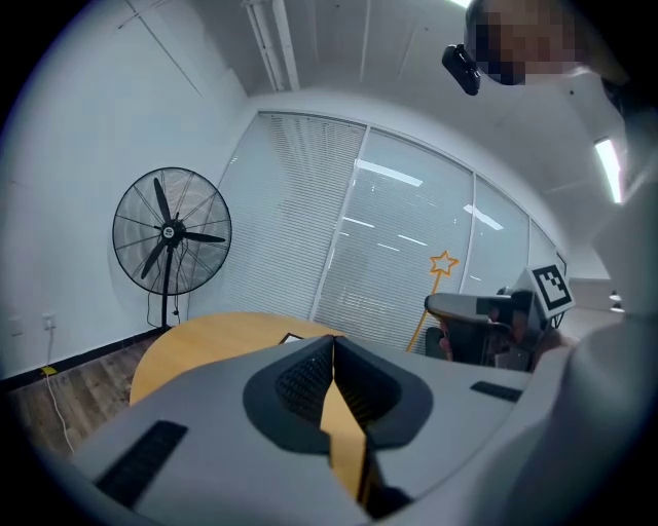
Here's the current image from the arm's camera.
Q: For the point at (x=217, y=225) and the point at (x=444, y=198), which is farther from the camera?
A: the point at (x=444, y=198)
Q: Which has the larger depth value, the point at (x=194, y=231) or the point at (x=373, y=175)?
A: the point at (x=373, y=175)
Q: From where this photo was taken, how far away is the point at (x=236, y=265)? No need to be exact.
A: about 108 centimeters
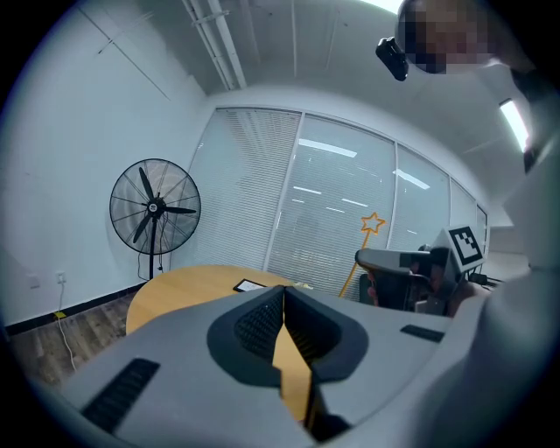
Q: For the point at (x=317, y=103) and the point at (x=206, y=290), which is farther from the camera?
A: the point at (x=317, y=103)
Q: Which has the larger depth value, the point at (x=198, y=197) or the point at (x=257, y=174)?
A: the point at (x=257, y=174)
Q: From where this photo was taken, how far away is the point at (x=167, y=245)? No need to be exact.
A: about 95 centimeters
